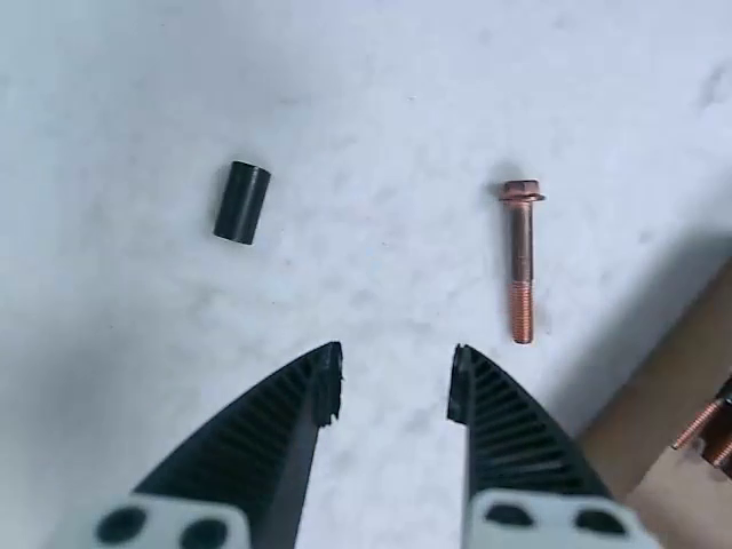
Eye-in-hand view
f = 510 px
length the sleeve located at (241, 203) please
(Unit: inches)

Roughly 1.3 in at its longest.

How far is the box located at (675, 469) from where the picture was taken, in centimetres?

23.8 cm.

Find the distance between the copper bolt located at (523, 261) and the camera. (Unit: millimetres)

The copper bolt located at (523, 261) sits about 222 mm away.

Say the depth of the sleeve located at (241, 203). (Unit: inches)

8.4 in, roughly.

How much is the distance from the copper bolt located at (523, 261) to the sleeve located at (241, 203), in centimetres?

Around 12.2 cm, point to point.

